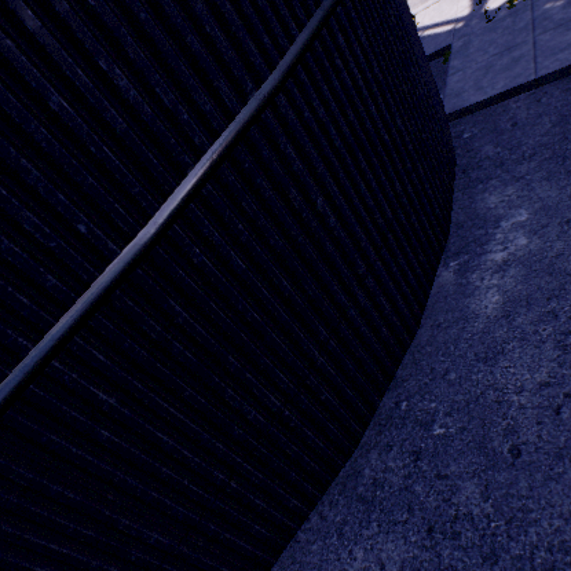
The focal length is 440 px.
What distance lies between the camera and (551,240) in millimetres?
4858

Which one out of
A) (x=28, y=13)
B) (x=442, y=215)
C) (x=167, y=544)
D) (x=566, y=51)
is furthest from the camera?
(x=566, y=51)

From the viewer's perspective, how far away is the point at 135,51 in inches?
100

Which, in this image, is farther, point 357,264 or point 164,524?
point 357,264

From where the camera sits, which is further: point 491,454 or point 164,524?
point 491,454

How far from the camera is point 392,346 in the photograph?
15.1 ft

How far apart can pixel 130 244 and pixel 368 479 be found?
3014mm

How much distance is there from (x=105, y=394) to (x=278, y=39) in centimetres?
275

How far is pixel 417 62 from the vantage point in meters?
5.70

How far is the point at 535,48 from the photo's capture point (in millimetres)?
7230

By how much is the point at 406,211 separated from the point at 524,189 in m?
1.72

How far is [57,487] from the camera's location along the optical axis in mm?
2532

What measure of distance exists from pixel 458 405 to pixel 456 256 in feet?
6.39

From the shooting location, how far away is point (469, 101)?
7.24 m

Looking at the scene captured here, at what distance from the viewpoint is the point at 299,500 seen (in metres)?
3.92

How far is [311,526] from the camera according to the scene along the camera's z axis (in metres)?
3.96

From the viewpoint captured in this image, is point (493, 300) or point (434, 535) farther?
point (493, 300)

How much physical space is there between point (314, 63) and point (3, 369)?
10.3ft

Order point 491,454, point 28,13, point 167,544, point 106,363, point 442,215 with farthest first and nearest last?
point 442,215 > point 491,454 > point 167,544 > point 106,363 > point 28,13

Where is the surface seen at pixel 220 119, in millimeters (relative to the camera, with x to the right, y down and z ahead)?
(-440, -1075, 2970)

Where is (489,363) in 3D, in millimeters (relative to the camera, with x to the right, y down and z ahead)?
(1858, 747, 4230)

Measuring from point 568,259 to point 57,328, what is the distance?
4.60m

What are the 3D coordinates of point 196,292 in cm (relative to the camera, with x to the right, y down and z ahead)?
(-61, 5, 290)
